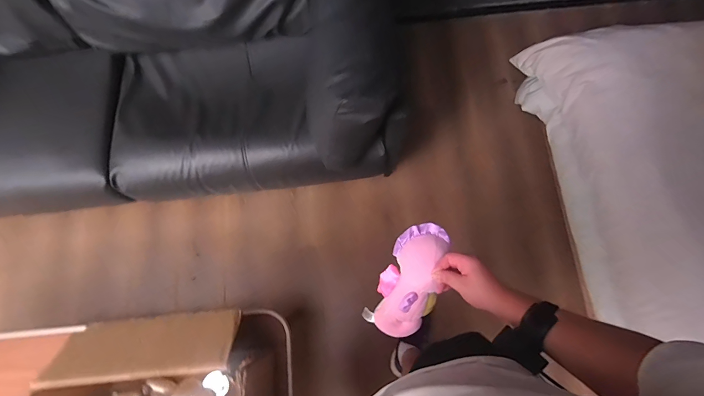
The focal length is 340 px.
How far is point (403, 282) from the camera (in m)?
0.652
